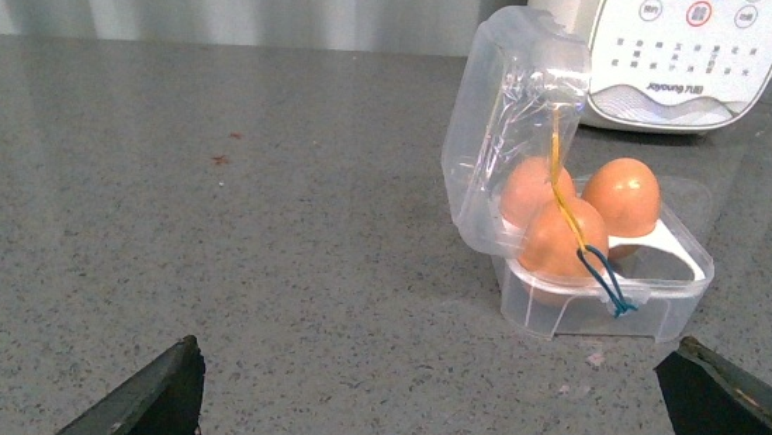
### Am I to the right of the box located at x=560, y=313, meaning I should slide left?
No.

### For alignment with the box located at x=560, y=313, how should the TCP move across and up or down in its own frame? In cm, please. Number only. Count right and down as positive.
(8, 9)

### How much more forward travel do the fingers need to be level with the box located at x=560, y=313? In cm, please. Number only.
14

